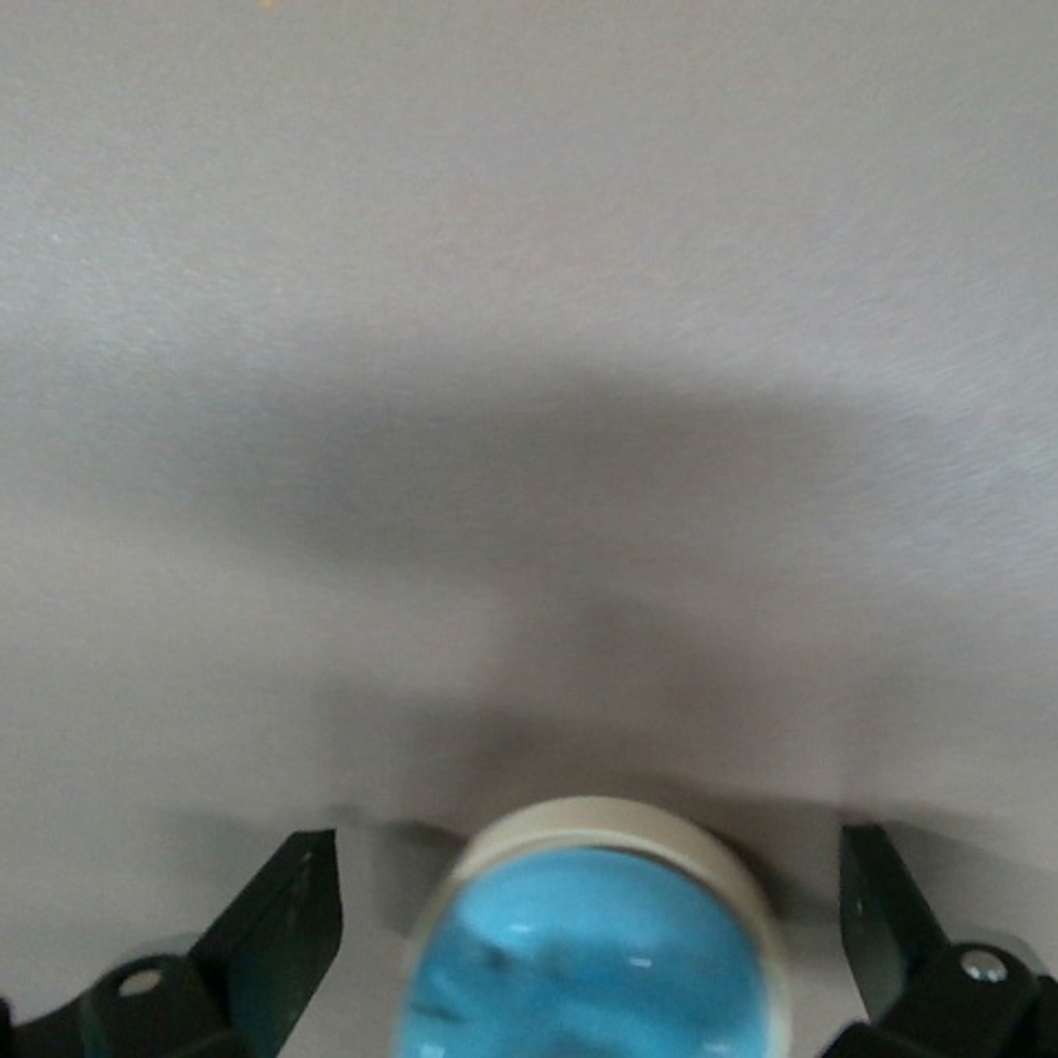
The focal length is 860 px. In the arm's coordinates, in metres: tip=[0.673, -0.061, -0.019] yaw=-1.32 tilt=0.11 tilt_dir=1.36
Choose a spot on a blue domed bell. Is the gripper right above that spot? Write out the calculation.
Blue domed bell: at (596, 966)
Going straight down, the gripper lands at: (588, 842)
Offset right in the image ≈ 0.007 m
Offset up in the image ≈ 0.000 m
Image right, in the arm's axes = (cos(yaw), sin(yaw)) = (cos(-1.32), sin(-1.32)) = (0.248, -0.969)
Image up, in the arm's axes = (-sin(yaw), cos(yaw)) = (0.969, 0.248)
Move = offset right × image right + offset up × image up = 0.007 × (0.248, -0.969) + 0.000 × (0.969, 0.248) = (0.002, -0.007) m
Target = tip + move = (0.673, -0.061) + (0.002, -0.007) = (0.675, -0.068) m
Distance to move = √(0.002² + (-0.007)²) = 0.007 m
Lined up (within 0.02 m)? 0.007 < 0.02, so yes
